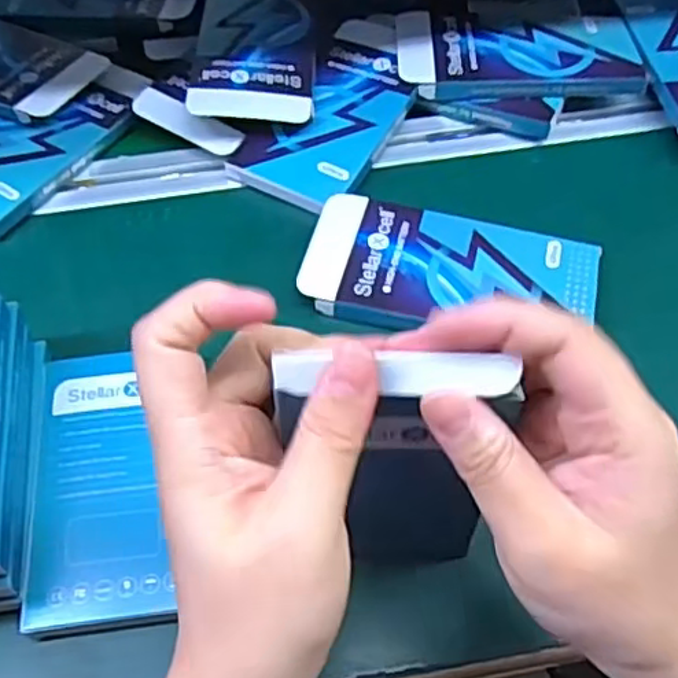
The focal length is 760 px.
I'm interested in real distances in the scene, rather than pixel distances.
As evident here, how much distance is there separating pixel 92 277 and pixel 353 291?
0.480ft

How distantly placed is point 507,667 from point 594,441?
0.131m

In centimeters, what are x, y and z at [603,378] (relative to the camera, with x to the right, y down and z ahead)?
(7.5, 1.1, 22.0)

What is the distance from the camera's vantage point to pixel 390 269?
41.4 centimetres

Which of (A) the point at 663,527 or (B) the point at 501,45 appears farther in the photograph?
(B) the point at 501,45

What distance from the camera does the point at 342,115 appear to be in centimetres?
47.5

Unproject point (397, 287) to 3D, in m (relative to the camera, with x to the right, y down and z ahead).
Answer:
(0.031, -0.027, 0.407)

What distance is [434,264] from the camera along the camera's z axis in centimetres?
41.6

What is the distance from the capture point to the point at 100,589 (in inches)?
12.41

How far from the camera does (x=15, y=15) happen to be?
52.6 centimetres

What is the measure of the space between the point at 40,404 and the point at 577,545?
26.1cm

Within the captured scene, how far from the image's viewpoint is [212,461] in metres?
0.218

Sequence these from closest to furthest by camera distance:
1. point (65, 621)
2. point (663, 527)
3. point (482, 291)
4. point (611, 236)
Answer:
point (663, 527) < point (65, 621) < point (482, 291) < point (611, 236)

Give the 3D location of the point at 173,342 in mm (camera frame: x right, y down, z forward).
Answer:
(-48, 1, 221)

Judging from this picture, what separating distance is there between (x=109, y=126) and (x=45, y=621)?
302 millimetres

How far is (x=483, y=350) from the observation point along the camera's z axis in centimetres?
22.8

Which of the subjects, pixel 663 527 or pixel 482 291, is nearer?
pixel 663 527

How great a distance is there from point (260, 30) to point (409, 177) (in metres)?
0.139

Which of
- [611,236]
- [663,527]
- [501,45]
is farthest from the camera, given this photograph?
[501,45]

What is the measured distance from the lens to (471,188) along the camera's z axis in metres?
0.483

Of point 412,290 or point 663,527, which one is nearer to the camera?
point 663,527

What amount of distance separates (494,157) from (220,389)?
313 millimetres

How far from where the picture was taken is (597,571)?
8.72 inches
